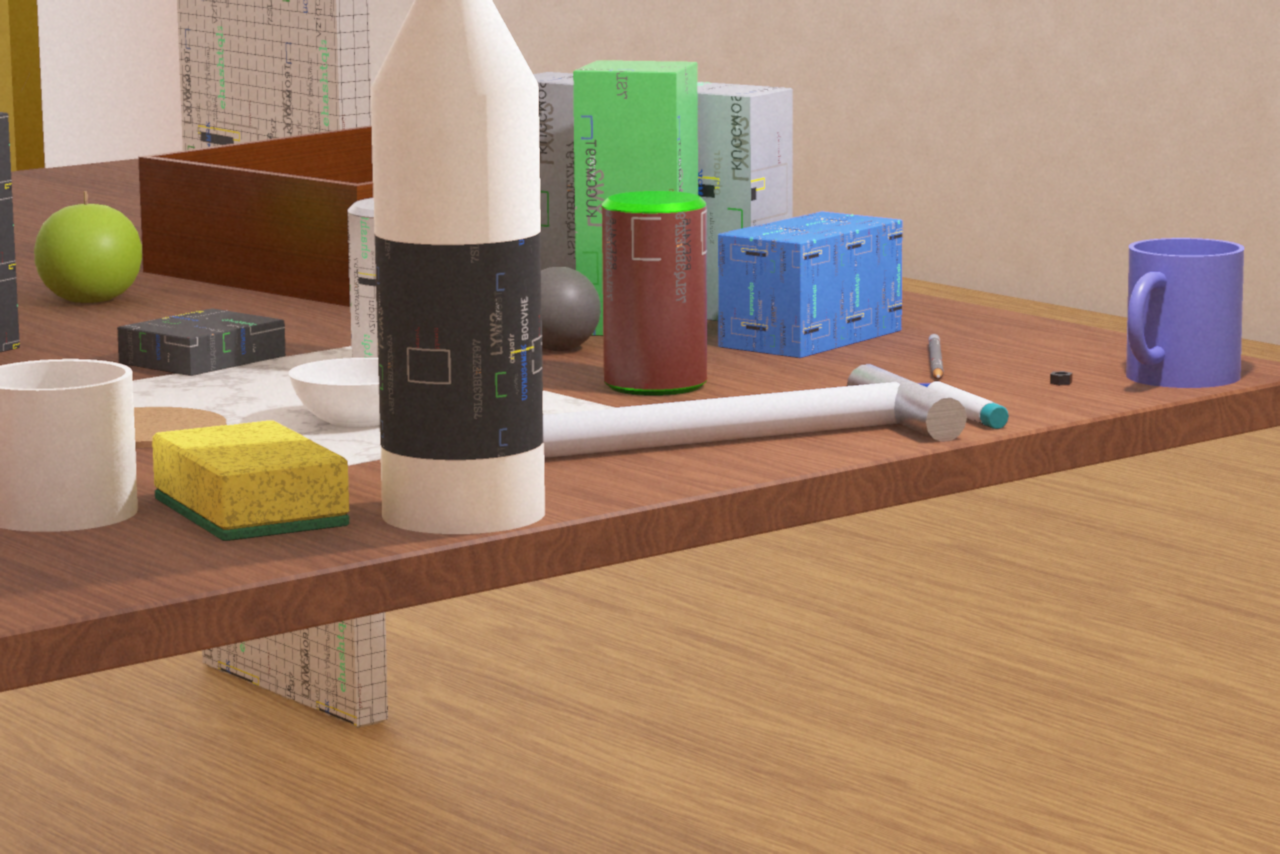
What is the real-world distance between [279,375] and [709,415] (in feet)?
1.17

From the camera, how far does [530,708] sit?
3.65m

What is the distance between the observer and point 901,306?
7.681 feet

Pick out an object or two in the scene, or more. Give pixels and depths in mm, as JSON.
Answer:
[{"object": "sponge", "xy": [250, 480], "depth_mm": 1781}, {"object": "nut", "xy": [1061, 378], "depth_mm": 2156}]

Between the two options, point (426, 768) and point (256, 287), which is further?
point (426, 768)

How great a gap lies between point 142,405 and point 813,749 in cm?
150.0

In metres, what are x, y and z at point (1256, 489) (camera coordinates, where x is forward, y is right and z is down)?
(4.606, 0.838, 0.085)

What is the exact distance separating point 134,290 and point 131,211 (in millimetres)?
402

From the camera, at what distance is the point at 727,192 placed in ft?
7.75

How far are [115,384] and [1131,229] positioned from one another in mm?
4187

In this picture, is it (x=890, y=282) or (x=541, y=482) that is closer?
(x=541, y=482)

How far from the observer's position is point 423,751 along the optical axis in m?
3.50

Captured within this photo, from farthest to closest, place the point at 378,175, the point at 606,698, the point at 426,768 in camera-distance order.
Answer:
the point at 606,698 → the point at 426,768 → the point at 378,175

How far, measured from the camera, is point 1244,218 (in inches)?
221.69

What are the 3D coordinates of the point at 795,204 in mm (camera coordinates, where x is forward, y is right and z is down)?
(6500, 298, -427)

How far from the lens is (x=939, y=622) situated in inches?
156.18

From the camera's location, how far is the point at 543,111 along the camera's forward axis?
2.44 metres

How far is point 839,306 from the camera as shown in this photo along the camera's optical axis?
7.484ft
